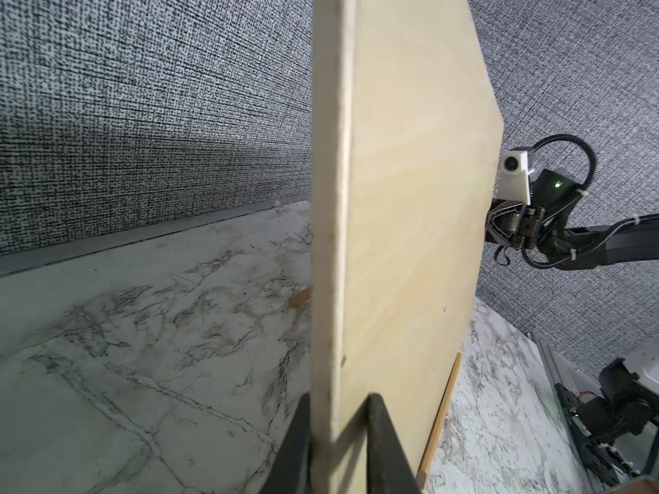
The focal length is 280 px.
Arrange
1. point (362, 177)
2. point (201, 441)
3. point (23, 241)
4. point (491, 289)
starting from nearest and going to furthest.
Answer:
point (362, 177) < point (201, 441) < point (23, 241) < point (491, 289)

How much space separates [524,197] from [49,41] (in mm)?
560

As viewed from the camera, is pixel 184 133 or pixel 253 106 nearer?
pixel 184 133

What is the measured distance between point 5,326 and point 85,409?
0.301ft

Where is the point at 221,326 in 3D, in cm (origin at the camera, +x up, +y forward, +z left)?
(-8.4, 31.1, 12.1)

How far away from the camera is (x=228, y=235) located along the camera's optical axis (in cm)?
43.3

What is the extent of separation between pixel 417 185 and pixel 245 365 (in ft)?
0.877

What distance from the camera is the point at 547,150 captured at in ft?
2.274

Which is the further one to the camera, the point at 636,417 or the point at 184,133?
the point at 636,417

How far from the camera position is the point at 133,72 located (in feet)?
0.925

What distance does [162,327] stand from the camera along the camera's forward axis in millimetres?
278

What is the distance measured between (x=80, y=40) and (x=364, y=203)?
0.318 m

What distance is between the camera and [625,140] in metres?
0.628

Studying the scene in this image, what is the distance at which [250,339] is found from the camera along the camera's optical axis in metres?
0.318

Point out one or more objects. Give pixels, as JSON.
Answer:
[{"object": "ledge bar", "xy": [445, 408]}]

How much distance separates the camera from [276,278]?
415 millimetres

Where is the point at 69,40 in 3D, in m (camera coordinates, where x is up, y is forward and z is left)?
(0.160, 0.233, 0.215)

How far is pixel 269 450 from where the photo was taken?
246mm
